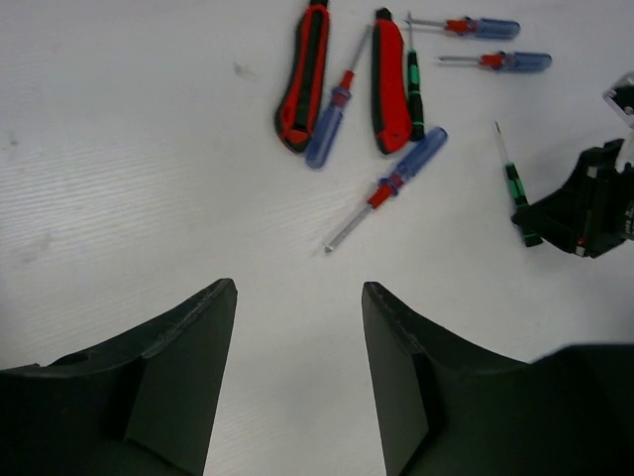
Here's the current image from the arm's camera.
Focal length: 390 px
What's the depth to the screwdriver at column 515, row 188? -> 42.9 centimetres
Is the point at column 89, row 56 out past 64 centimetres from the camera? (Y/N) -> N
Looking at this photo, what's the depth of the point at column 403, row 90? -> 38.1 centimetres
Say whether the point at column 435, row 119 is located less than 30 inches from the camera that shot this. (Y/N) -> Y
